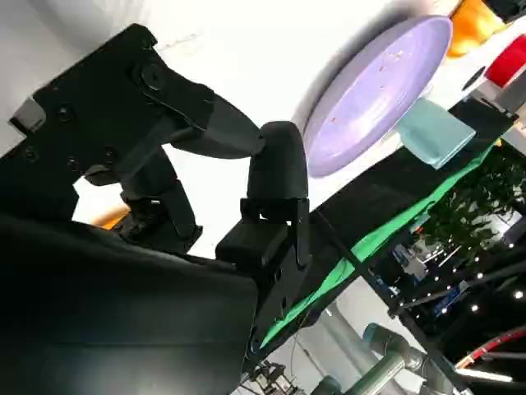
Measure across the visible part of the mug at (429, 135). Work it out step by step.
Physical size ~ 8.0 cm
Opposite edges: (414, 154), (449, 113)
Apparent size = sqrt((449 - 414)**2 + (154 - 113)**2) = 54 px
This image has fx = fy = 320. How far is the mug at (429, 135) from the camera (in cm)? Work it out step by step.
Distance = focal length * physical size / apparent size = 320 * 8.0 / 54 = 47.4 cm
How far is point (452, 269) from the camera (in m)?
4.66
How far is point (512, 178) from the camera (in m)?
3.68
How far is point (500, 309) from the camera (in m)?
4.42
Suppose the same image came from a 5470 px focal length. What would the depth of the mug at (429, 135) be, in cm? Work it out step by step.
Distance = focal length * physical size / apparent size = 5470 * 8.0 / 54 = 810.4 cm
